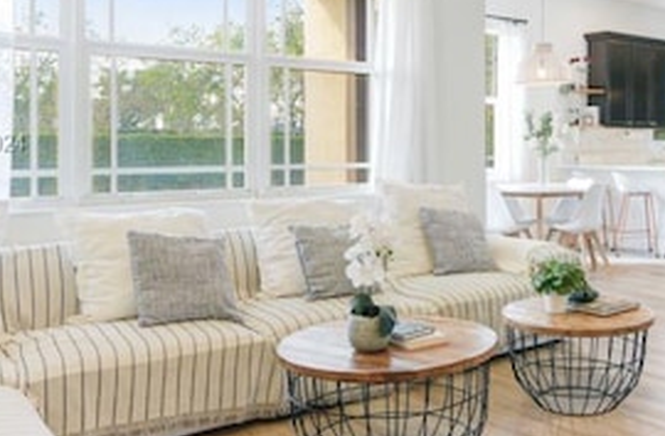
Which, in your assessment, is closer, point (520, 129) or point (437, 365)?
point (437, 365)

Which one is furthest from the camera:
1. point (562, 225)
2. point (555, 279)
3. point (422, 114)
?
point (562, 225)

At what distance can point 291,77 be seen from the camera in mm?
4525

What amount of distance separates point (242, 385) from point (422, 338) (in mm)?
841

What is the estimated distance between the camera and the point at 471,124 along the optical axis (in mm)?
5001

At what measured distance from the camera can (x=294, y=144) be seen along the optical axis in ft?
15.0

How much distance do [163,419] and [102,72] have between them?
1798 mm

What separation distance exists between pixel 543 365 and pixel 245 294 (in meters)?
1.57

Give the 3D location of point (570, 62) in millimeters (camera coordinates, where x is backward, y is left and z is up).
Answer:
(-7848, -2630, 1718)

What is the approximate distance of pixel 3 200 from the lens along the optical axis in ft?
11.3

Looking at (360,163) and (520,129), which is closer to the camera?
(360,163)

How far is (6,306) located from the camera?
3.45 metres

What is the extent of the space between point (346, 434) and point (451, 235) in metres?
1.42

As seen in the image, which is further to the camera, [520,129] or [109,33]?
[520,129]

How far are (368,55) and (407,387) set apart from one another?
2184 mm

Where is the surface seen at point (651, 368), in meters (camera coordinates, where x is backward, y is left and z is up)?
(-3.77, -1.68, -0.79)

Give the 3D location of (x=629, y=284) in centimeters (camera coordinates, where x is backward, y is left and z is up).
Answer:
(-598, -248, -57)

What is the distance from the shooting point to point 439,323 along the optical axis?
10.0 feet

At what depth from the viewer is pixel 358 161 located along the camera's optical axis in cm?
477

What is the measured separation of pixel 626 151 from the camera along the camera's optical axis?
27.8ft

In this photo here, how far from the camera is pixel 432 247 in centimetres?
422

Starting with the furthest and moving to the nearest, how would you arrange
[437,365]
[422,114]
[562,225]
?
[562,225]
[422,114]
[437,365]

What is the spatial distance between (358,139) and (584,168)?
396 centimetres
